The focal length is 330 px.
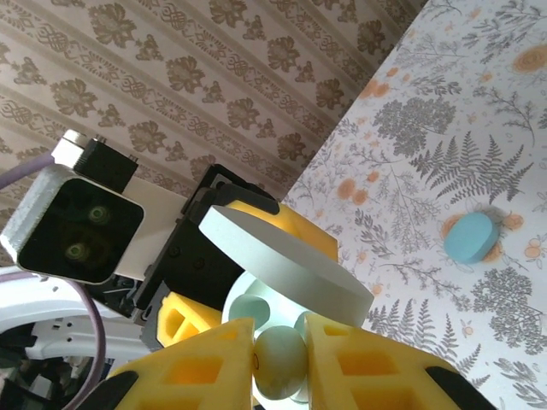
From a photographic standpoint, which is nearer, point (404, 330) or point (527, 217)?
point (527, 217)

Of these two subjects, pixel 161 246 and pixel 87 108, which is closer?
pixel 161 246

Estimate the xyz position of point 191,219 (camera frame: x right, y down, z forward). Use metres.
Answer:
(-0.040, 0.007, 0.159)

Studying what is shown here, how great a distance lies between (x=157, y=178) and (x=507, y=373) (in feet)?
2.102

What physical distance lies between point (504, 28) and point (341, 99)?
329 mm

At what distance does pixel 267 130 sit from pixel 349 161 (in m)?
0.206

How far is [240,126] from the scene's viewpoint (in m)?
0.701

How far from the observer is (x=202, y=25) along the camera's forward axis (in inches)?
23.29

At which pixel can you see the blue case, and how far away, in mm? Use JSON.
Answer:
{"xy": [472, 237], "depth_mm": 360}

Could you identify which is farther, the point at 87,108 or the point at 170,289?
the point at 87,108

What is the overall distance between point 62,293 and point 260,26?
0.547 metres

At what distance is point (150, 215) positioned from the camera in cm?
15.7

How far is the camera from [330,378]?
0.060m

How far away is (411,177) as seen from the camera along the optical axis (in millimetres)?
487

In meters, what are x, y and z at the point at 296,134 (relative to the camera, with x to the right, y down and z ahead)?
(0.045, -0.157, 0.750)

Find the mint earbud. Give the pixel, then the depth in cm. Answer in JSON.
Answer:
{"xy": [279, 359], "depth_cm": 8.2}

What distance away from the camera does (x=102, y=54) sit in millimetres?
564

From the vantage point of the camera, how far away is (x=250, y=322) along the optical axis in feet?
0.282

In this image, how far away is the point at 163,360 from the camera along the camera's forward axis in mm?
68
